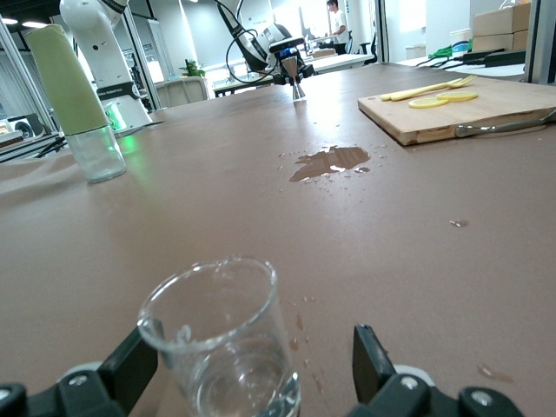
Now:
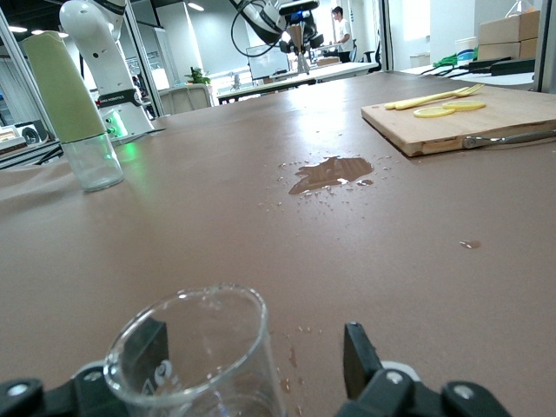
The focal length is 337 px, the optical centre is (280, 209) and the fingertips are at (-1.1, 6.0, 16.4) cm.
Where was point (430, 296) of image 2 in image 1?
[422, 268]
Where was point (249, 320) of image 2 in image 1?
[259, 286]
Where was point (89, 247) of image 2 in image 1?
[99, 233]
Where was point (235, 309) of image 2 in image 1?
[246, 278]
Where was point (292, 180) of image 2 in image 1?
[292, 168]
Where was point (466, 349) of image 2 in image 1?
[453, 310]
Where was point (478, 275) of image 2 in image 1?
[465, 250]
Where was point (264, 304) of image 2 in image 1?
[274, 271]
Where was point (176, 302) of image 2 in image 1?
[191, 274]
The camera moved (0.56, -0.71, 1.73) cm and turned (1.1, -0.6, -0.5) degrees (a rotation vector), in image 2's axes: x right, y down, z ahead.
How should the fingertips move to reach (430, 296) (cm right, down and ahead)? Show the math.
Same point in image 1: (422, 268)
Lens distortion: small
Without the rotation = (422, 268) rotated by (-1.1, 0.6, 0.5) degrees = (426, 276)
Disparity in y = 276 - 296 = -20 px
Pixels from centre = 276 - 209 = 67 px
Depth = (focal length × move down - pixels from centre × move ahead) / disparity = (337 × (-0.71) - 67 × 1.73) / (-20) = (-239.27 - 115.91) / (-20) = -355.18 / (-20) = 17.8 cm
Right of the camera = (x - centre x) × depth / focal length = (430 - 280) × 17.8 / 337 = 7.9 cm
Down from the camera = (y - centre y) × depth / focal length = (296 - 209) × 17.8 / 337 = 4.6 cm
From the fingertips = (right, down, depth) - fingertips = (7.9, 4.6, 17.8) - (-1.1, 6.0, 16.4) = (9.0, -1.4, 1.4) cm
Between the fingers? no
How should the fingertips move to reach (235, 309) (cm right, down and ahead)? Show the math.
Same point in image 1: (246, 278)
Lens distortion: small
Without the rotation = (246, 278) rotated by (-1.1, 0.6, 0.5) degrees = (249, 284)
Disparity in y = 284 - 309 = -25 px
Pixels from centre = 284 - 209 = 75 px
Depth = (focal length × move down - pixels from centre × move ahead) / disparity = (337 × (-0.71) - 75 × 1.73) / (-25) = (-239.27 - 129.75) / (-25) = -369.02 / (-25) = 14.8 cm
Right of the camera = (x - centre x) × depth / focal length = (235 - 280) × 14.8 / 337 = -2.0 cm
Down from the camera = (y - centre y) × depth / focal length = (309 - 209) × 14.8 / 337 = 4.4 cm
From the fingertips = (right, down, depth) - fingertips = (-2.0, 4.4, 14.8) - (-1.1, 6.0, 16.4) = (-0.9, -1.6, -1.6) cm
Between the fingers? maybe
